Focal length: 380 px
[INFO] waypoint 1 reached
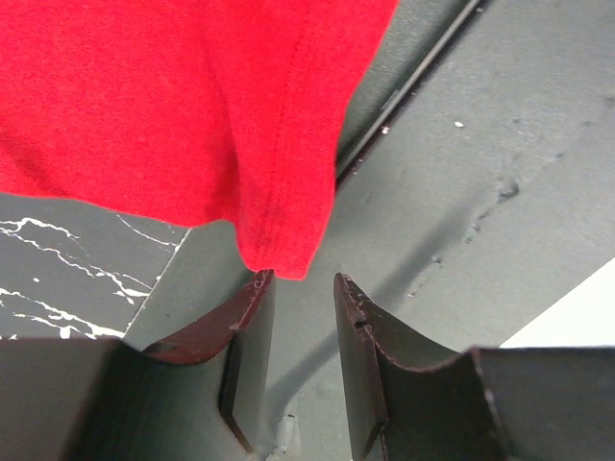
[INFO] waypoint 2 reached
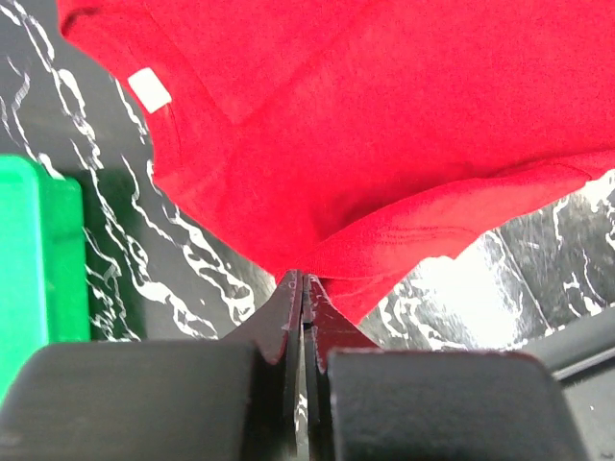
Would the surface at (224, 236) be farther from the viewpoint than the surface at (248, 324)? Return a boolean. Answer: true
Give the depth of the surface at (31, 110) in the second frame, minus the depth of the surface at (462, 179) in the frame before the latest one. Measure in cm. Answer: 16.5
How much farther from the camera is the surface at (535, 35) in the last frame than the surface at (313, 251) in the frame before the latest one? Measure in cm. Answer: 8.2
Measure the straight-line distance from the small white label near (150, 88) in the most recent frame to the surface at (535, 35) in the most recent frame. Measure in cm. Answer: 28.0
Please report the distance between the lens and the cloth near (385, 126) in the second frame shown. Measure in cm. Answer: 26.6
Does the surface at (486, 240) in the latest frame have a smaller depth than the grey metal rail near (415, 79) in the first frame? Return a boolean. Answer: false
